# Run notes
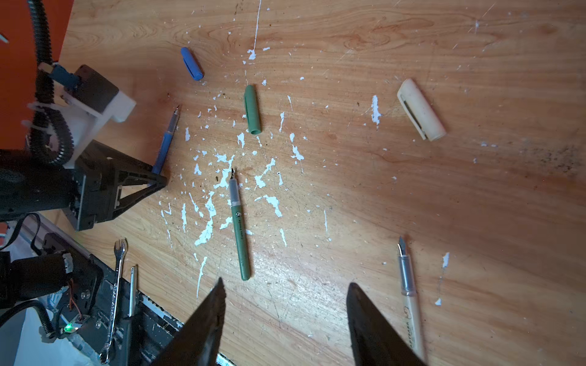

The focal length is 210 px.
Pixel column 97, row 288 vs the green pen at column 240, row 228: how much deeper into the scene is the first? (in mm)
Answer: 103 millimeters
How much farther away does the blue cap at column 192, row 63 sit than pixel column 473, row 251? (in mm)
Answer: 135 millimeters
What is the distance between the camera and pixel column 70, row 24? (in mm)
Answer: 493 millimeters
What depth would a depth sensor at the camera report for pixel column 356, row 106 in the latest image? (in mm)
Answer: 214 millimeters
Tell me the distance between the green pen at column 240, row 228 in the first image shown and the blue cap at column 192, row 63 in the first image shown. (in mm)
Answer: 236 millimeters
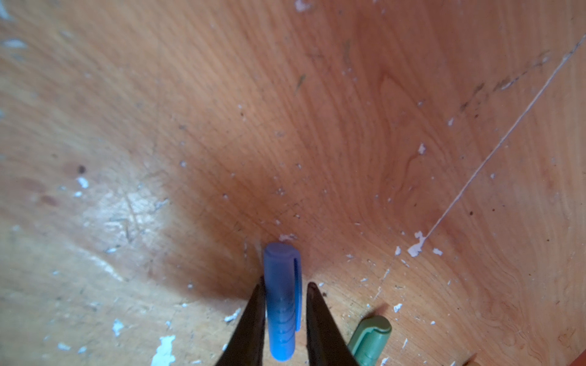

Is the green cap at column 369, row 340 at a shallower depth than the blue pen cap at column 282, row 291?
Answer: No
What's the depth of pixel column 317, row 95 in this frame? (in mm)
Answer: 76 millimeters
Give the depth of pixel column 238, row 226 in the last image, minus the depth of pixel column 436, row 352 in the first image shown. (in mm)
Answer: -84 millimeters
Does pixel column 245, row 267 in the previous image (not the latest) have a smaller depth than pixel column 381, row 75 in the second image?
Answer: No
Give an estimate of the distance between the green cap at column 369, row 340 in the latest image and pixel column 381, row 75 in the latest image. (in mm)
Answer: 137 millimeters
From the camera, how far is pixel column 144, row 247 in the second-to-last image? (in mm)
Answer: 313 millimeters
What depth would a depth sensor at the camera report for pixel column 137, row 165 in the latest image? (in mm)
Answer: 66 millimeters
